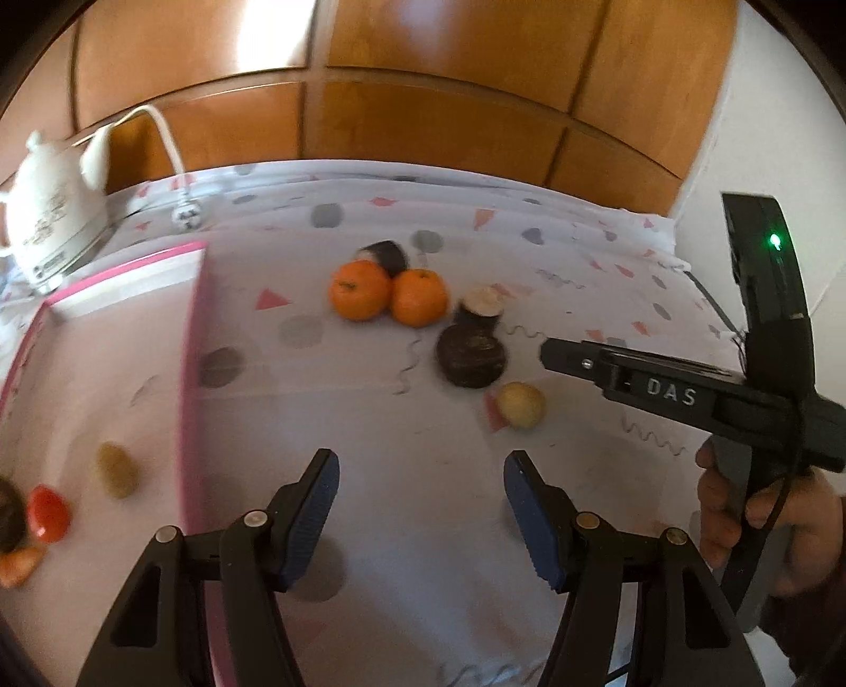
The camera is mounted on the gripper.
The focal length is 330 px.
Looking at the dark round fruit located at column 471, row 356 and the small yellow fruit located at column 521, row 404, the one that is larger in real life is the dark round fruit.
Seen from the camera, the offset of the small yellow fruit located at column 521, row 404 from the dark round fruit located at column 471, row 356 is 2.7 cm to the right, 2.6 cm down and 1.0 cm back.
